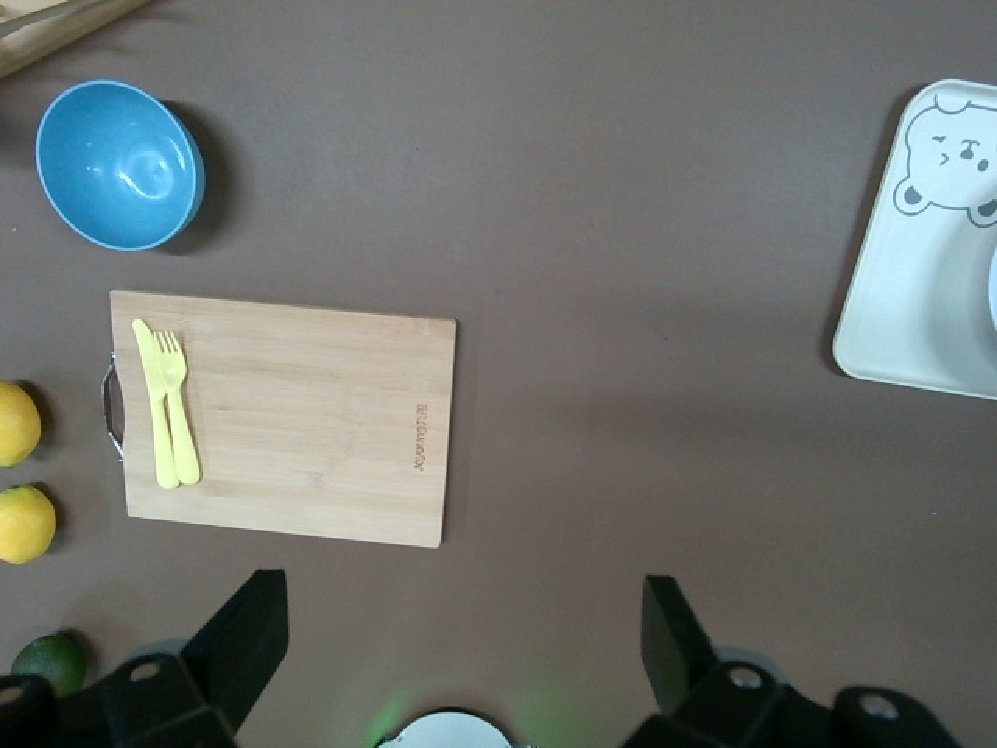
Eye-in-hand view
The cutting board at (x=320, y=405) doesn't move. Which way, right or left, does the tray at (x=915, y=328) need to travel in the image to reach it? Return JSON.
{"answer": "left"}
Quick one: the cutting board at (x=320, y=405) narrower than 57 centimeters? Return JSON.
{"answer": true}
